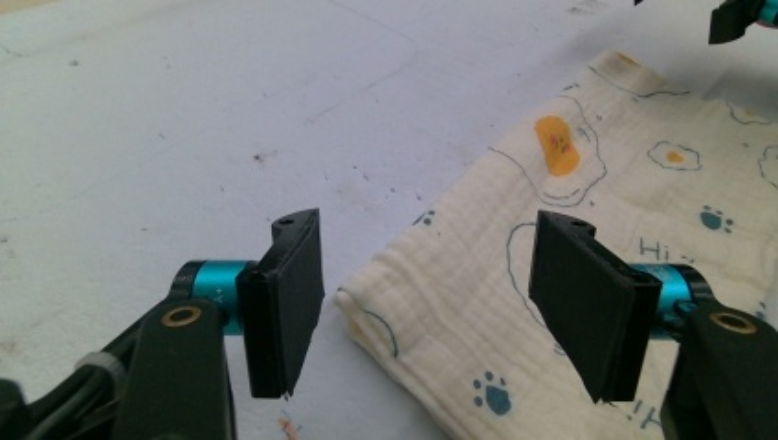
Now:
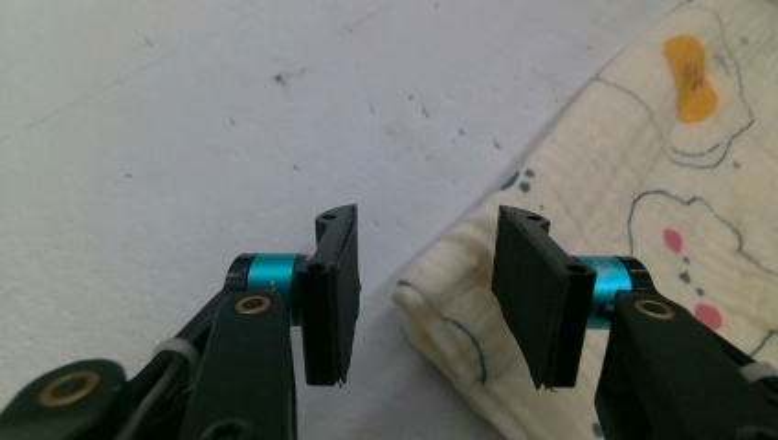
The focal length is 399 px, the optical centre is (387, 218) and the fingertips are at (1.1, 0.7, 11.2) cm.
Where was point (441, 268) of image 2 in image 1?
[365, 276]
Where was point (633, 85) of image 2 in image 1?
[511, 150]
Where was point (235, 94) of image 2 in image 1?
[225, 170]
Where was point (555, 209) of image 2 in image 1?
[449, 235]
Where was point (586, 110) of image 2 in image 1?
[475, 169]
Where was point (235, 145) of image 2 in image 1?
[224, 205]
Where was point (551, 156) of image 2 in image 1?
[447, 201]
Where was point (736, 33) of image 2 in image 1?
[593, 113]
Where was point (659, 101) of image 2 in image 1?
[530, 161]
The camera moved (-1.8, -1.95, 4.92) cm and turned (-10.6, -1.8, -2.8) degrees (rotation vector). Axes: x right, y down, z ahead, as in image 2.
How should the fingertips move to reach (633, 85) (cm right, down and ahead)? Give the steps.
Match in image 1: (511, 150)
Lens distortion: small
Corrected for the turn = (511, 150) rotated by (10.6, 1.8, 2.8) degrees = (537, 76)
Shift in x = 537 - 633 = -96 px
Pixels from centre = 537 - 387 = 150 px
Depth = (focal length * move right - pixels from centre * move ahead) / shift = (399 * (-1.8) - 150 * 4.92) / (-96) = (-718.2 - 738) / (-96) = -1456.2 / (-96) = 15.2 cm
Right of the camera: about 9.5 cm
Down from the camera: about -5.2 cm
Offset = (right, down, depth) - fingertips = (9.5, -5.2, 15.2) - (1.1, 0.7, 11.2) = (8.4, -5.9, 4.0) cm
If I closed now, would that point be between the fingertips? no
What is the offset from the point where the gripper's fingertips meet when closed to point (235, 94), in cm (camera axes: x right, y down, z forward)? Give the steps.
Match in image 1: (225, 170)
Lens distortion: small
Corrected for the turn = (225, 170) rotated by (10.6, 1.8, 2.8) degrees = (237, 86)
Shift in y = 86 - 94 = -8 px, too small to triangulate
Depth by eye: about 15.5 cm
Right of the camera = (x - centre x) * depth / focal length = (235 - 387) * 15.5 / 399 = -5.9 cm
Down from the camera = (y - centre y) * depth / focal length = (94 - 218) * 15.5 / 399 = -4.8 cm
Offset = (right, down, depth) - fingertips = (-5.9, -4.8, 15.5) - (1.1, 0.7, 11.2) = (-7.0, -5.5, 4.3) cm
If I closed now, would that point be between the fingertips? no
